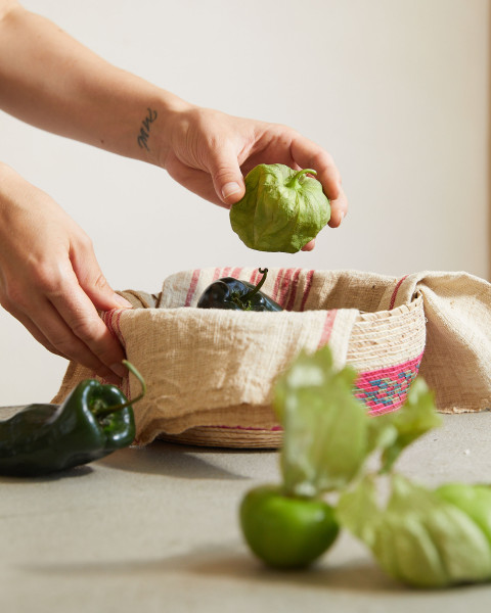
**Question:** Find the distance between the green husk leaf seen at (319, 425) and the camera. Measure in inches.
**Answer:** 24.5 inches.

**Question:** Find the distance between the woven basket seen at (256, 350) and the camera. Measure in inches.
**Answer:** 32.2 inches.

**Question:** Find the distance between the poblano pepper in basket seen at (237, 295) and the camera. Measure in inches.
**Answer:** 37.3 inches.

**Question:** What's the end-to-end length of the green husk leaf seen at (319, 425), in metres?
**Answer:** 0.073 metres.

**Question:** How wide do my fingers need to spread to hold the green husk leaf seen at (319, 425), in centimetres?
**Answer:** 4.4 centimetres.

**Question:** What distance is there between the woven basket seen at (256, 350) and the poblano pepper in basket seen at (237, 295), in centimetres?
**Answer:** 13.5 centimetres.

